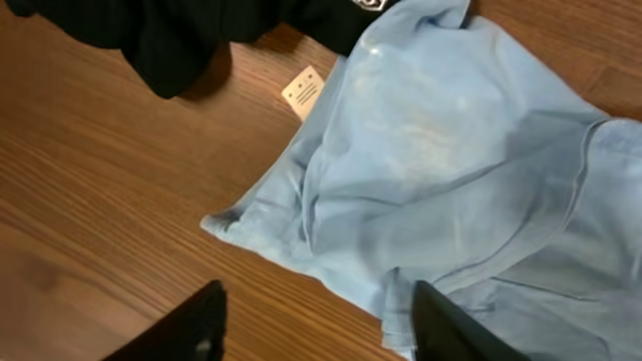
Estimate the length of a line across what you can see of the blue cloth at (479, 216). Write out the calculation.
Real size ~ 19.2 cm
Opposite edges: (384, 335), (577, 96)
Size in the image = sqrt((577 - 384)**2 + (335 - 96)**2) = 307 px
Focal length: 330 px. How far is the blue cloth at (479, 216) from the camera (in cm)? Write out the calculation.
Distance from the camera = focal length * real size / size in the image = 330 * 19.2 / 307 = 20.6 cm
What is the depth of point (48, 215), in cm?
28.6
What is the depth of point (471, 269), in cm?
19.2
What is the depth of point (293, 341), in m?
0.273
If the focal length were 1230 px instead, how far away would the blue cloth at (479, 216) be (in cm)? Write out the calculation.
Distance from the camera = focal length * real size / size in the image = 1230 * 19.2 / 307 = 76.9 cm
